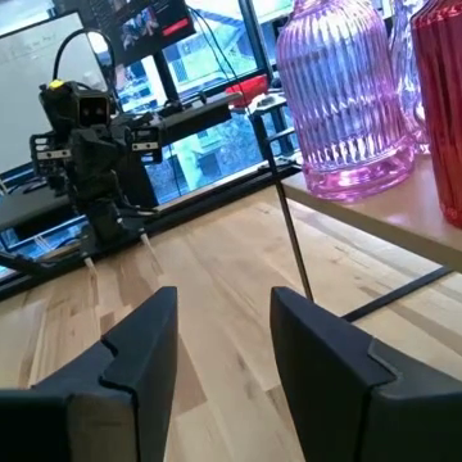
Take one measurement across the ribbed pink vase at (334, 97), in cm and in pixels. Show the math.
Real size ≈ 5.7 cm
Edges: (290, 108), (394, 83)
Size in pixels = √((394 − 290)² + (108 − 83)²) = 107 px
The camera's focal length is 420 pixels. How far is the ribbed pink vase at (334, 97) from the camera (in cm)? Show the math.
Distance from the camera = focal length × real size / size in pixels = 420 × 5.7 / 107 = 22.4 cm
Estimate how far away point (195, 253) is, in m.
0.629
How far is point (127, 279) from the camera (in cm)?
63.2
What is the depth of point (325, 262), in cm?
47.4
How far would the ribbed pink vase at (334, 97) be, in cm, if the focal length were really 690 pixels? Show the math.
Distance from the camera = focal length × real size / size in pixels = 690 × 5.7 / 107 = 36.8 cm
